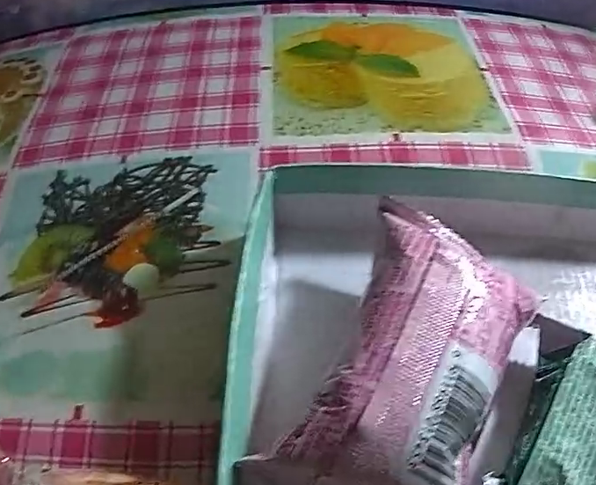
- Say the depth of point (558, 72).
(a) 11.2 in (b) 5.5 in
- a
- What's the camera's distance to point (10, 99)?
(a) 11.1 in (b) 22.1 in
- a
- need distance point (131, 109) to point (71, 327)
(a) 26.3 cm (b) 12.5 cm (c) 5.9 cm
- b
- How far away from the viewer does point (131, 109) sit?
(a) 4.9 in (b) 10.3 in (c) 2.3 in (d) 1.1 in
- b
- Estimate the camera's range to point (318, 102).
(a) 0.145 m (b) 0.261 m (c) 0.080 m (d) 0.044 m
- b
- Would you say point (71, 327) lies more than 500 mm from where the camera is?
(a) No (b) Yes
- a
